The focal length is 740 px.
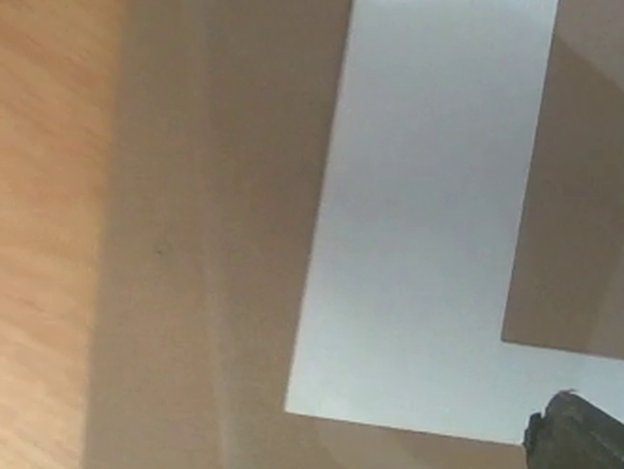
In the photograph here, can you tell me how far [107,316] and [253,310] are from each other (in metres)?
0.036

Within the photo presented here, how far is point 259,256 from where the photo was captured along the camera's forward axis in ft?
0.598

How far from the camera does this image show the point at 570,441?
0.285 ft

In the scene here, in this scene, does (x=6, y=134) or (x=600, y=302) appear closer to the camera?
(x=6, y=134)

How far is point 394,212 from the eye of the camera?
0.609 feet

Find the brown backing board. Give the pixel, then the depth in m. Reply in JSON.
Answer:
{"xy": [222, 289], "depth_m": 0.182}

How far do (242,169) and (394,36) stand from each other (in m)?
0.050

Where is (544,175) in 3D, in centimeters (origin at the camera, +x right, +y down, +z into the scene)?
(5.8, -1.5, 19.0)

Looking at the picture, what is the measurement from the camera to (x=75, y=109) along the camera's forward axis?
6.79 inches

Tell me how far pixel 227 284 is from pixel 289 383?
0.029 metres

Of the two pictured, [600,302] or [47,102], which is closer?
[47,102]

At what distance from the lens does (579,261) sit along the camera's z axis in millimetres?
194

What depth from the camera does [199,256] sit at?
18.0 cm

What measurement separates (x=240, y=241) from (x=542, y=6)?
0.314ft

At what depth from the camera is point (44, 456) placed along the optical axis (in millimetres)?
180

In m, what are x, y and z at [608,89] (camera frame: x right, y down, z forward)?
(0.075, -0.037, 0.190)

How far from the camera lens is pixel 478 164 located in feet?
0.614
